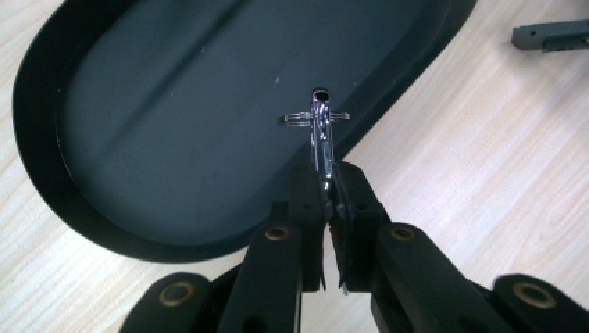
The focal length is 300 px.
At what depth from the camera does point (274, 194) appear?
19.3 cm

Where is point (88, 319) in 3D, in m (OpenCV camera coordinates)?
(-0.125, 0.093, 0.181)

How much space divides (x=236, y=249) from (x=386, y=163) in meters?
0.113

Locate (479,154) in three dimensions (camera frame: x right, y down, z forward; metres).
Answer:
(0.133, -0.009, 0.216)

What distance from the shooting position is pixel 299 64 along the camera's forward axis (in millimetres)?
190

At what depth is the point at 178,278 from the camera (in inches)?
2.38

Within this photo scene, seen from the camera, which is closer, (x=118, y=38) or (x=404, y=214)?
(x=118, y=38)

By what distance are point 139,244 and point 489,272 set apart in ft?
0.795

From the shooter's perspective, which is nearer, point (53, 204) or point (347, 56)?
point (53, 204)

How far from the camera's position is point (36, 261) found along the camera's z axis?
0.175m

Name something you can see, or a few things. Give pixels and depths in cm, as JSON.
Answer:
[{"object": "black oval tray", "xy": [42, 172], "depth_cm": 15.3}]

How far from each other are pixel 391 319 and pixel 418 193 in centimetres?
15.6

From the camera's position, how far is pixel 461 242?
21.7cm

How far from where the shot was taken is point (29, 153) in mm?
148

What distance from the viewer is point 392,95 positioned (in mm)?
200

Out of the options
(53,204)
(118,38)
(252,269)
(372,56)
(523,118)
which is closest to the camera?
(252,269)

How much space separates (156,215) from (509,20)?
0.274 metres

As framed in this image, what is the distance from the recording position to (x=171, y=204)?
0.184 metres
